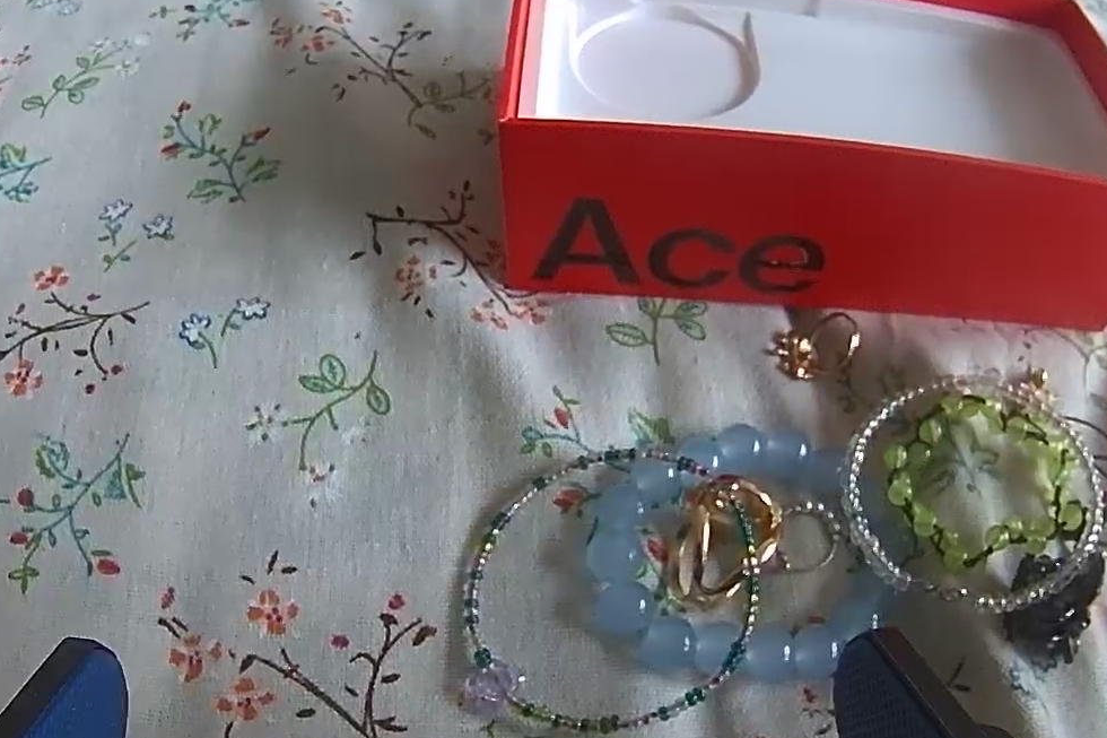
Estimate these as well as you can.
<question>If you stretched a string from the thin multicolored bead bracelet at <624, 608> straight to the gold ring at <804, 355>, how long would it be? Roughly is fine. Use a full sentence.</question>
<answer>distance from the thin multicolored bead bracelet at <624, 608> to the gold ring at <804, 355> is roughly 84 mm</answer>
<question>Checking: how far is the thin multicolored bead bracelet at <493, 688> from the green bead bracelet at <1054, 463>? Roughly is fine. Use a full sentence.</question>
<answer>The actual distance between the thin multicolored bead bracelet at <493, 688> and the green bead bracelet at <1054, 463> is close to 147 mm.</answer>
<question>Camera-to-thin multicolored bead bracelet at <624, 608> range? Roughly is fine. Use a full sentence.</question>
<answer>Measured from the camera, the thin multicolored bead bracelet at <624, 608> is 167 mm away.</answer>
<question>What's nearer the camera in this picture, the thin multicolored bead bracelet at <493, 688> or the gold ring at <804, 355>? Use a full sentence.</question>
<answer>For the thin multicolored bead bracelet at <493, 688> versus the gold ring at <804, 355>, closer to the camera is the thin multicolored bead bracelet.</answer>
